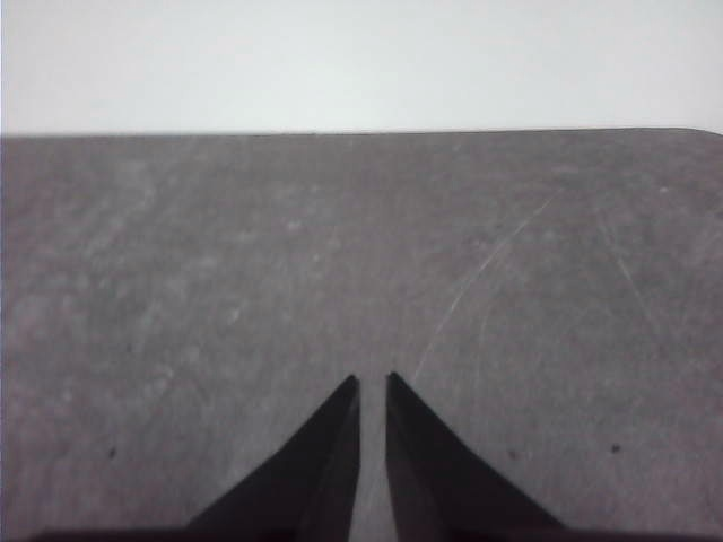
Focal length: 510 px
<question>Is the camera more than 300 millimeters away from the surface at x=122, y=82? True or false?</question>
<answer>True.</answer>
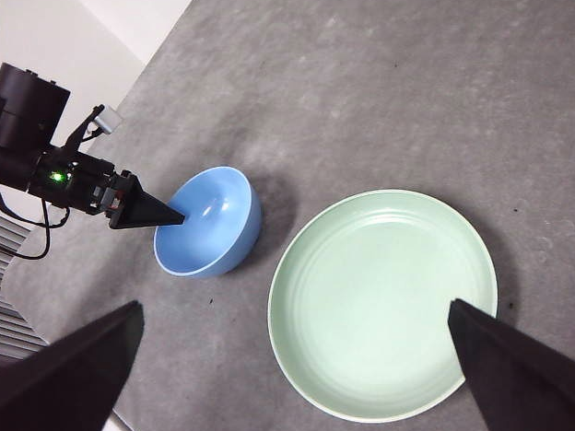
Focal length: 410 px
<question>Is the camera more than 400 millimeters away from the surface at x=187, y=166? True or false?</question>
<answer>True.</answer>
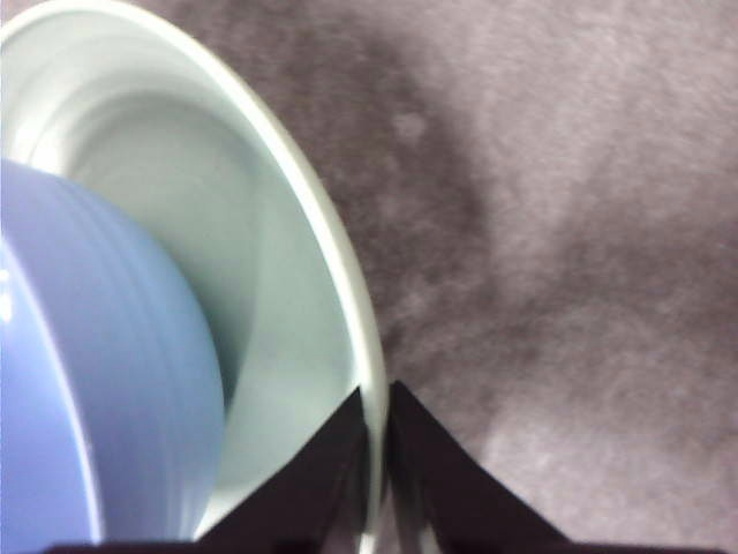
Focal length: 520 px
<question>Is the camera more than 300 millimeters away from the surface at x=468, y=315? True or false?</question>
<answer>False.</answer>
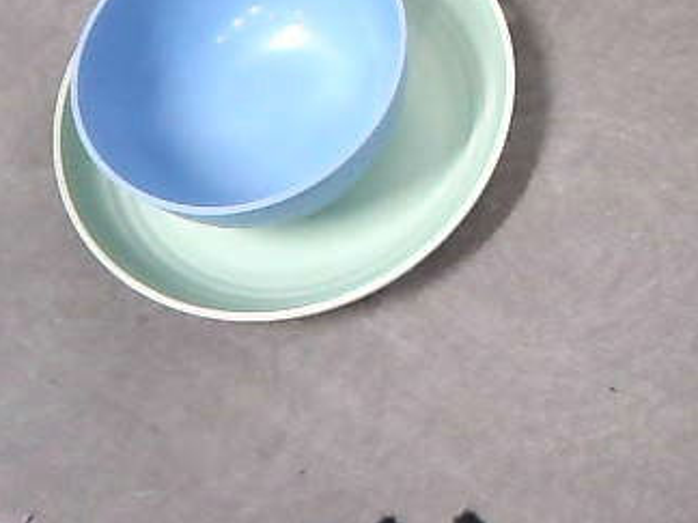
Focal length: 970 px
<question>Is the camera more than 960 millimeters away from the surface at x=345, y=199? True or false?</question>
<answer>False.</answer>
